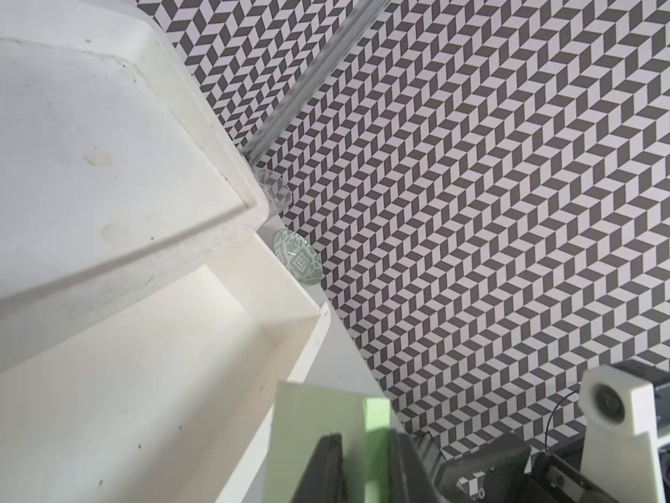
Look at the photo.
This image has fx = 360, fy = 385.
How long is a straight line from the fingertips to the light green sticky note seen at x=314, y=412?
0.013 metres
